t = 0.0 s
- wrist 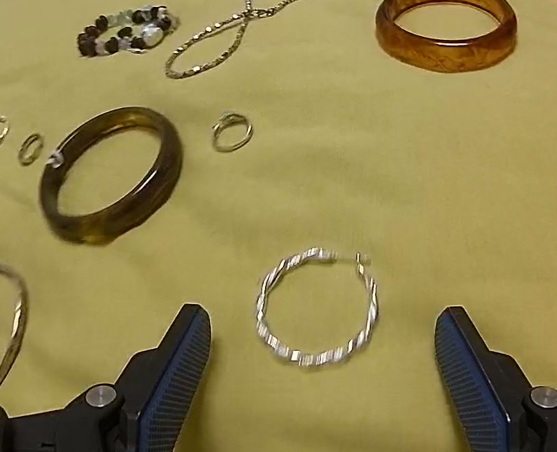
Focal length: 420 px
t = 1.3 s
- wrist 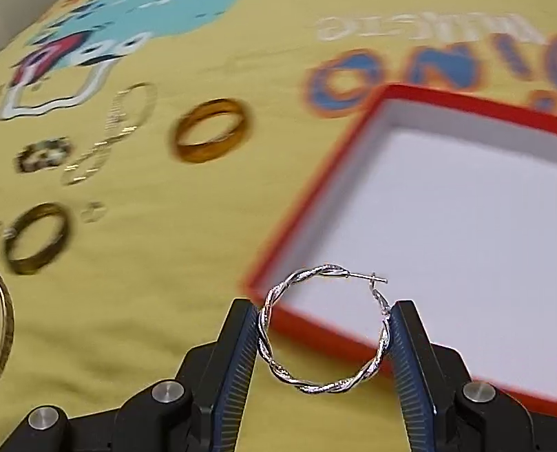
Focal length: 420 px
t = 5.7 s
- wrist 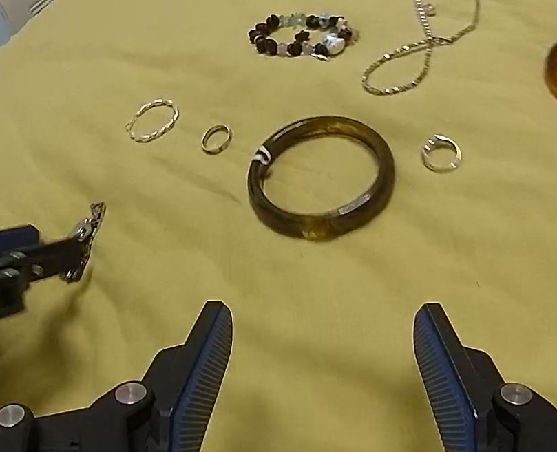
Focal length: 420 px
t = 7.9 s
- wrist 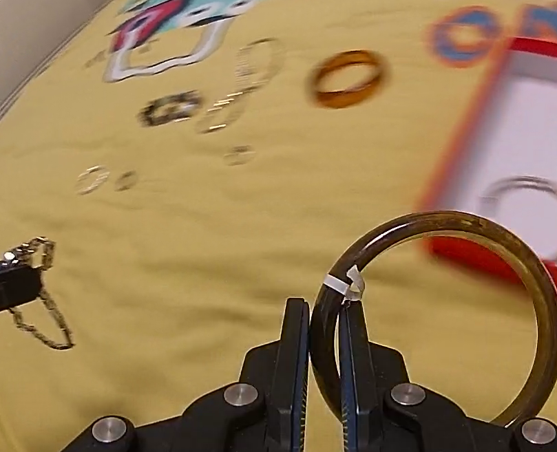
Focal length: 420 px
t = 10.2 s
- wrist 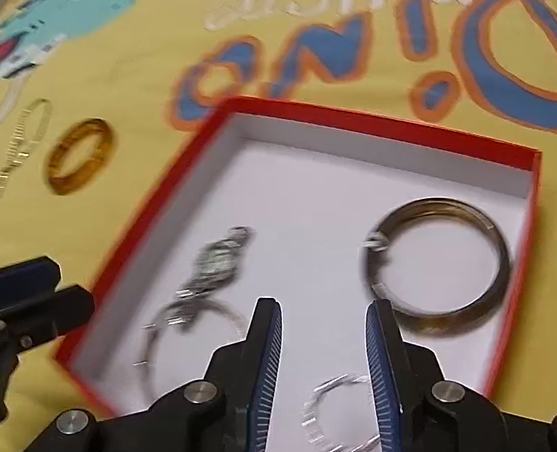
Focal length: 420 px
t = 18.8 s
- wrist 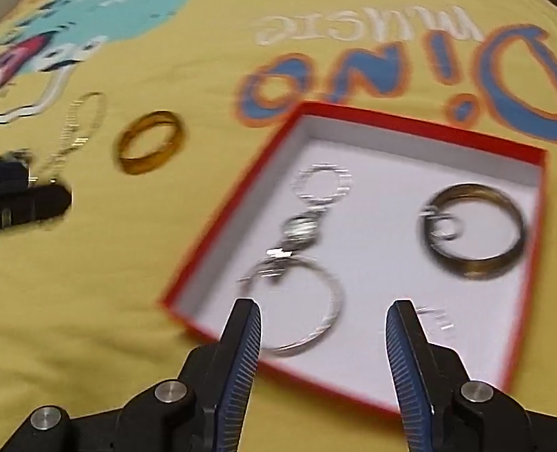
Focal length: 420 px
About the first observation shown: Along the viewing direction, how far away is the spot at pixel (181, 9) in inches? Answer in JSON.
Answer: {"value_in": 10}
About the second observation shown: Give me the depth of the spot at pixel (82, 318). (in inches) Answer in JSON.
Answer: {"value_in": 10}
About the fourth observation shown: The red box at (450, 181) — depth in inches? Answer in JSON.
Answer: {"value_in": 10}
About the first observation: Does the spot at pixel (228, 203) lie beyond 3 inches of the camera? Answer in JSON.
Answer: {"value": true}
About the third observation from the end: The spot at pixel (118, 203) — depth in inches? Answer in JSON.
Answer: {"value_in": 16}
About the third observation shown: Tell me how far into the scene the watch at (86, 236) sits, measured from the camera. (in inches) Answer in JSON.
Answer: {"value_in": 10}
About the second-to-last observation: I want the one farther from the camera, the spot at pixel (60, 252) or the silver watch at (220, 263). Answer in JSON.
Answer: {"value": "spot at pixel (60, 252)"}
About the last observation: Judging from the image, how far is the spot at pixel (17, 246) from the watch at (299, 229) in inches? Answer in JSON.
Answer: {"value_in": 11}
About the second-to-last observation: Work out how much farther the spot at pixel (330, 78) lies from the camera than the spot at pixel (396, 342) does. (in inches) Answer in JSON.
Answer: {"value_in": 8}
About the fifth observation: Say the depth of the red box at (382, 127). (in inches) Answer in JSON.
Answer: {"value_in": 9}
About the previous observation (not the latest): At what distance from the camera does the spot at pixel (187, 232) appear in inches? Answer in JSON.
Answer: {"value_in": 11}
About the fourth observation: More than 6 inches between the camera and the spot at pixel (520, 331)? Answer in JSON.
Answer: {"value": true}
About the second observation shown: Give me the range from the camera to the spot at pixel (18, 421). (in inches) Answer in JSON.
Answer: {"value_in": 8}
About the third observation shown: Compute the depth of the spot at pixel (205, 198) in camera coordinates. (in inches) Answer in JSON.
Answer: {"value_in": 9}
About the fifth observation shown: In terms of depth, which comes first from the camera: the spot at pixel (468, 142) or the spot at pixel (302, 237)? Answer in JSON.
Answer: {"value": "spot at pixel (468, 142)"}
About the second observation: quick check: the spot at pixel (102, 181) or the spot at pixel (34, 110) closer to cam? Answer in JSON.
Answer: {"value": "spot at pixel (102, 181)"}
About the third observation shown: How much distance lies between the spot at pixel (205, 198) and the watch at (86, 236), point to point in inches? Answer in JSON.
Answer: {"value_in": 3}
